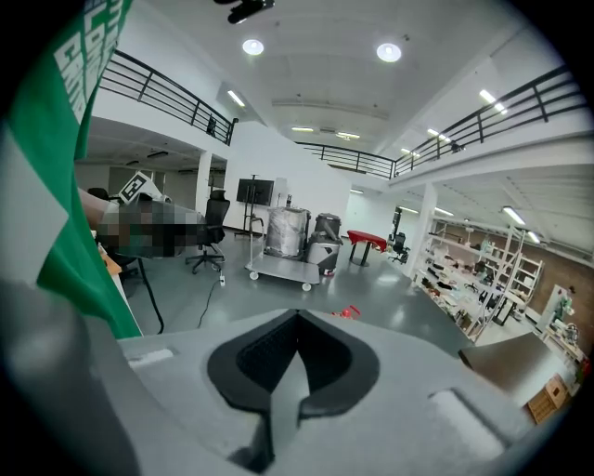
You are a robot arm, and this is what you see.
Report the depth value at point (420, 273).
269.3 centimeters
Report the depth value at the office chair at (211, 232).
186.5 centimeters
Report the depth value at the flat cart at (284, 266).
217.3 centimeters
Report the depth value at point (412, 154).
321.5 centimeters
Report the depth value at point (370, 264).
346.3 centimeters
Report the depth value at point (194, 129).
248.9 centimeters
